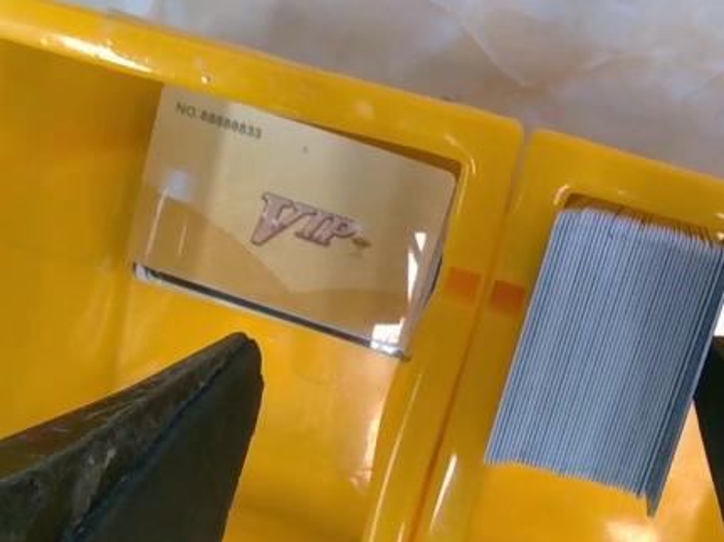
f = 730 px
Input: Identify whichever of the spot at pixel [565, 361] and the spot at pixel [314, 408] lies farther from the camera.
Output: the spot at pixel [314, 408]
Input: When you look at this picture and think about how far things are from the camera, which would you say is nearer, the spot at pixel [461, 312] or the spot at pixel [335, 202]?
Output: the spot at pixel [461, 312]
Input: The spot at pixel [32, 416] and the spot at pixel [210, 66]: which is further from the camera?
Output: the spot at pixel [32, 416]
